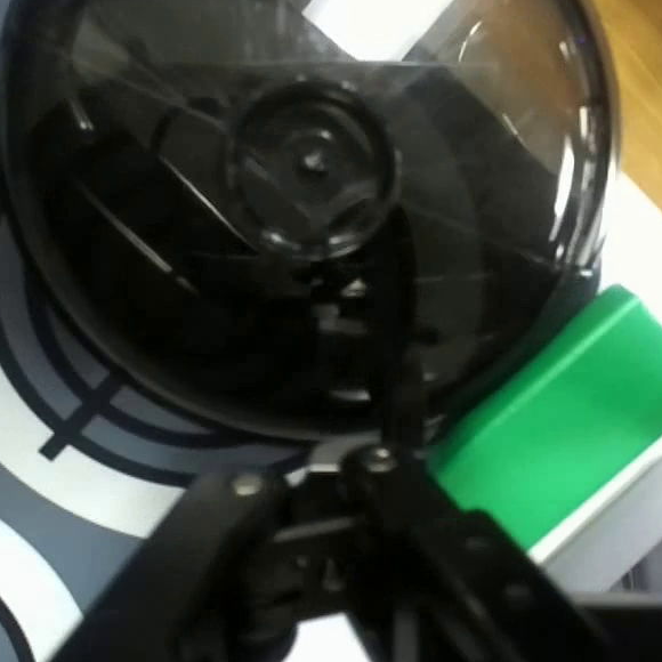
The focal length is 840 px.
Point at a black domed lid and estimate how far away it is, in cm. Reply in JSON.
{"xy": [306, 129], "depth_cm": 15.4}
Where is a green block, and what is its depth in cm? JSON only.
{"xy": [610, 384], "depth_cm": 16.9}
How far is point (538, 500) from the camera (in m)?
0.175
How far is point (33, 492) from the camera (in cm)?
18.5
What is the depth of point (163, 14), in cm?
14.9
